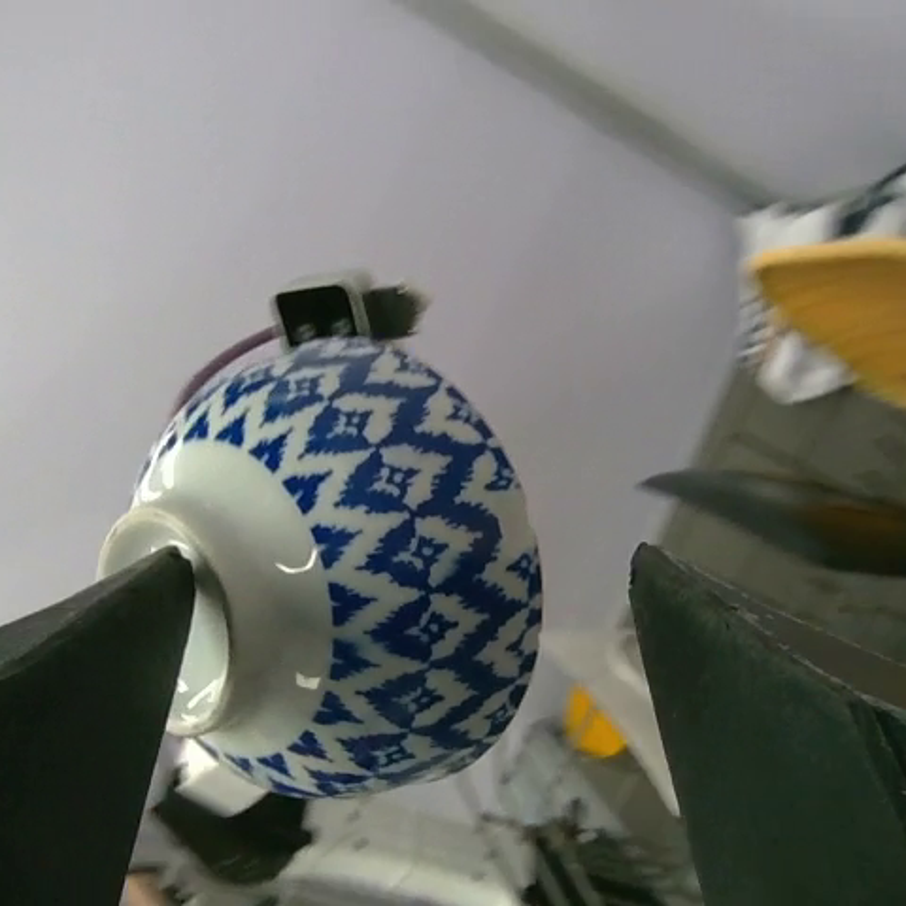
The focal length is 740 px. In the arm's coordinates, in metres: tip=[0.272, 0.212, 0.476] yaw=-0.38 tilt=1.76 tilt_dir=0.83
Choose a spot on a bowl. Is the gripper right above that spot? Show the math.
Bowl: at (340, 501)
Spot straight below the gripper: (411, 559)
Gap right in the picture ≈ 0.006 m (measured parallel to the ground, though from here the point appears left of the landing spot)
Gap up in the picture ≈ -0.002 m
Picture right, in the arm's axes = (cos(yaw), sin(yaw)) = (cos(-0.38), sin(-0.38)) = (0.929, -0.371)
Picture up, in the arm's axes = (-sin(yaw), cos(yaw)) = (0.371, 0.929)
Move = gap right × picture right + gap up × picture up = 0.006 × (0.929, -0.371) + (-0.002) × (0.371, 0.929) = (0.005, -0.004) m
Target = tip + move = (0.272, 0.212) + (0.005, -0.004) = (0.277, 0.208) m
Distance to move = √(0.005² + (-0.004)²) = 0.006 m
Lined up (within 0.02 m)? 0.006 < 0.02, so yes
